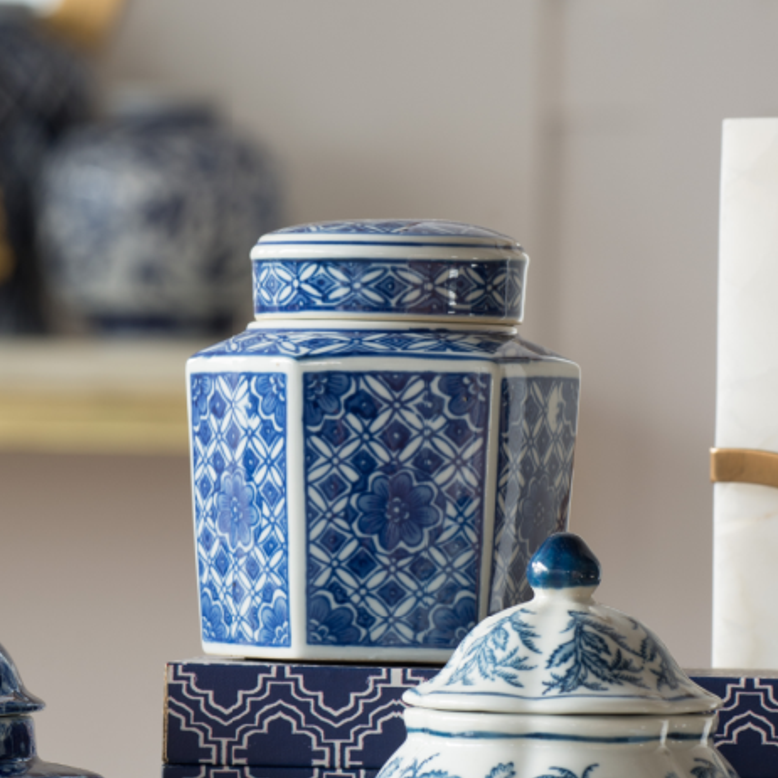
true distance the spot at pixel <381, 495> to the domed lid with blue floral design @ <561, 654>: 14 cm
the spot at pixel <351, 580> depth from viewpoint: 111 cm
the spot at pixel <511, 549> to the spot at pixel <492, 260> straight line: 12 cm
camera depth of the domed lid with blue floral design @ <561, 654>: 98 cm
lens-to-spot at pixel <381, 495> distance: 110 cm
